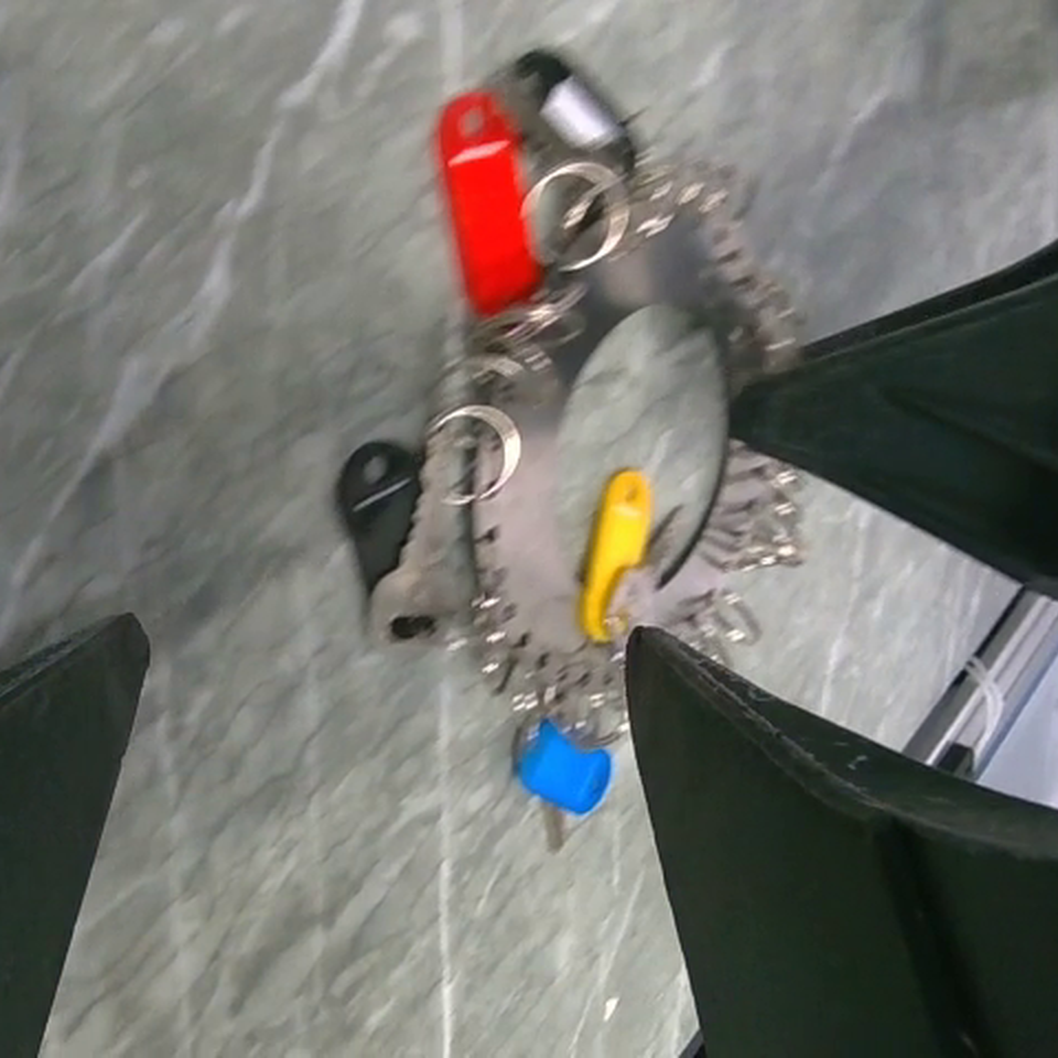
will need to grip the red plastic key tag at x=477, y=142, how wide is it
1.7 centimetres
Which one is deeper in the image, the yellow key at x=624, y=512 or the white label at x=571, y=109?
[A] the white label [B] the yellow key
[B] the yellow key
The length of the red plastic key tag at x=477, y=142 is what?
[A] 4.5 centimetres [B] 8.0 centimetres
[A] 4.5 centimetres
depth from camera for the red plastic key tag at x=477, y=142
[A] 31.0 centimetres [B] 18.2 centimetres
[B] 18.2 centimetres
